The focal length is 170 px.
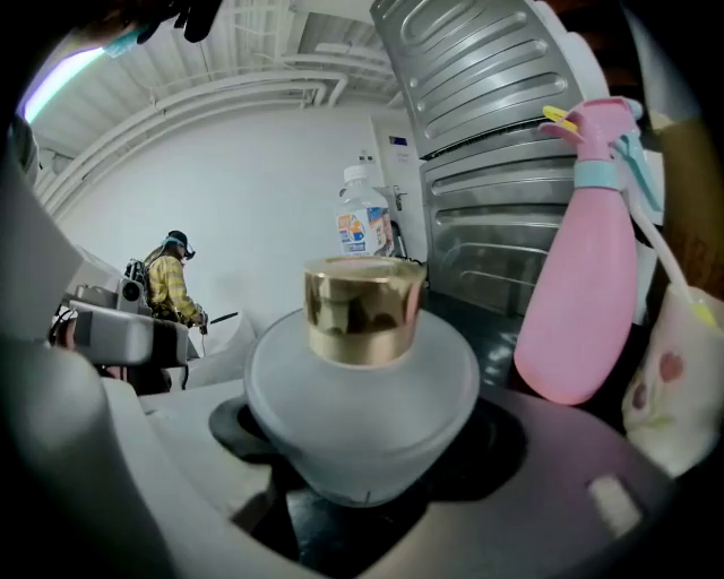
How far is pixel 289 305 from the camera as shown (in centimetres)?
183.9

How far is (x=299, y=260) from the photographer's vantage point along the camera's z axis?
1.78 meters

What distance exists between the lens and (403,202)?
2143mm

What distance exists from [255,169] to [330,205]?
902 millimetres

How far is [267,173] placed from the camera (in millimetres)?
1424

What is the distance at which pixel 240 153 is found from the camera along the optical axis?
1.24 meters

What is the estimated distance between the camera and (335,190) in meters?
1.76

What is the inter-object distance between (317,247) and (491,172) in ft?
5.71

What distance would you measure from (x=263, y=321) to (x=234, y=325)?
14.68 inches

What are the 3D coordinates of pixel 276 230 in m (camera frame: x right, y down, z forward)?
(-0.907, -0.620, 1.608)

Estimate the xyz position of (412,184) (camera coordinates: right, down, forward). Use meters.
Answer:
(0.684, -1.486, 2.149)

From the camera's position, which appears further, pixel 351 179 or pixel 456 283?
pixel 456 283

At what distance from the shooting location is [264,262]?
5.340 feet

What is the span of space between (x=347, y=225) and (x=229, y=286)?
1.89m

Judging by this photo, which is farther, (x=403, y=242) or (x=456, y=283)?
(x=403, y=242)

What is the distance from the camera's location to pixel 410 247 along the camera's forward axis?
2324mm

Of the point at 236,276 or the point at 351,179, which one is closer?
the point at 351,179

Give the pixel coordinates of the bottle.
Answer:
[362, 396]
